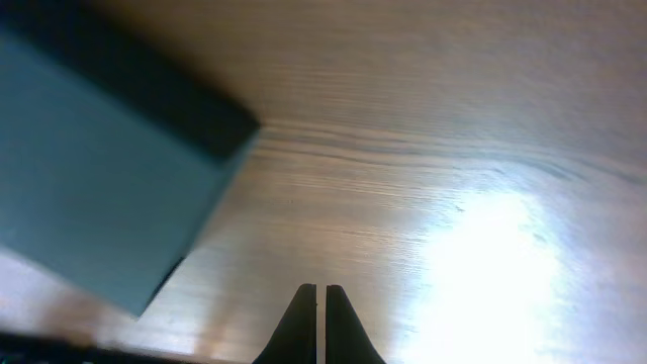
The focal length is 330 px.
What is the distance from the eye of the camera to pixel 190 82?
25.7 cm

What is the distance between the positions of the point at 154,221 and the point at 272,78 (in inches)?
5.21

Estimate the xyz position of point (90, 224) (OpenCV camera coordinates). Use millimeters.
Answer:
(-162, 31, 229)

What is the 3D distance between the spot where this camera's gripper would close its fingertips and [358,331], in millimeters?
30

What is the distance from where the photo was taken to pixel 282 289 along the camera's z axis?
0.350m

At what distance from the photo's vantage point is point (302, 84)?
9.67 inches

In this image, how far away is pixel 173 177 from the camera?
20.3cm

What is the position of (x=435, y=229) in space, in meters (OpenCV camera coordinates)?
(0.101, 0.042, 0.288)

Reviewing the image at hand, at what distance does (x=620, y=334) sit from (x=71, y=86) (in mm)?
490

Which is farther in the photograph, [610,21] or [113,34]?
[113,34]

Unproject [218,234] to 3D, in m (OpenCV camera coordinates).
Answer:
(-0.101, 0.053, 0.327)

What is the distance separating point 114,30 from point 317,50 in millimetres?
156

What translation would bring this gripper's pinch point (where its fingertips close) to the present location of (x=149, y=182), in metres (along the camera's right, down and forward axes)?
(-0.108, -0.034, 0.112)

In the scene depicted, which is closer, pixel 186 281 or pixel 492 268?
pixel 492 268

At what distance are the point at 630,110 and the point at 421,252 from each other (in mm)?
183

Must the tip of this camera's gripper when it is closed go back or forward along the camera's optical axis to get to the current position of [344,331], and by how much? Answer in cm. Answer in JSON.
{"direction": "back", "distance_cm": 2.9}

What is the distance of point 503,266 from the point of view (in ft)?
0.970

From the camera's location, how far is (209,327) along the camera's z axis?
0.399 m

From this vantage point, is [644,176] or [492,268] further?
[492,268]

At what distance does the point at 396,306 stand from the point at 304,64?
0.832 ft

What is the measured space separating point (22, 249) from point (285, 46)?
0.253 meters

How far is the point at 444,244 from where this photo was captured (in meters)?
0.294

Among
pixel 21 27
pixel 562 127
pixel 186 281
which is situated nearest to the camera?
pixel 21 27

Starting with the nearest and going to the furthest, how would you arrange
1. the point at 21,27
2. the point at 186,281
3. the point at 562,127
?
the point at 21,27 → the point at 562,127 → the point at 186,281

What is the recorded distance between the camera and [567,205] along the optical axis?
0.260m

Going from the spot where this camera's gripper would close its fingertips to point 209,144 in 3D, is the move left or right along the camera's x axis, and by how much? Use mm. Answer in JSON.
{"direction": "left", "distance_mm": 69}

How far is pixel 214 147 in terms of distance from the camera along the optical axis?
0.204 metres
